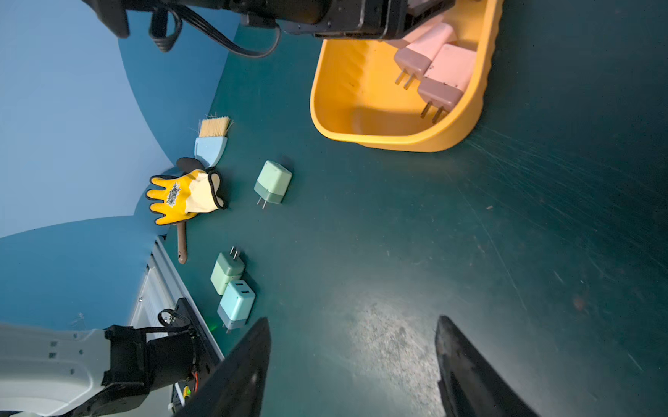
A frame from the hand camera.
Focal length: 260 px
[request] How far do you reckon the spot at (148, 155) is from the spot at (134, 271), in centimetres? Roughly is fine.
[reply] 27 centimetres
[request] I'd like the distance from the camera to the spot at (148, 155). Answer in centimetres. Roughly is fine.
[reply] Estimated at 57 centimetres.
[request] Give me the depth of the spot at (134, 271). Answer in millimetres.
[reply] Roughly 642 millimetres from the viewpoint.
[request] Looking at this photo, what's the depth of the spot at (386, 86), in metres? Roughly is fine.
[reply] Estimated at 0.29 metres.
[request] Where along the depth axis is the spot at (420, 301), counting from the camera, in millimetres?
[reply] 231 millimetres.
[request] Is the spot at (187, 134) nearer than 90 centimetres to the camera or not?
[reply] yes
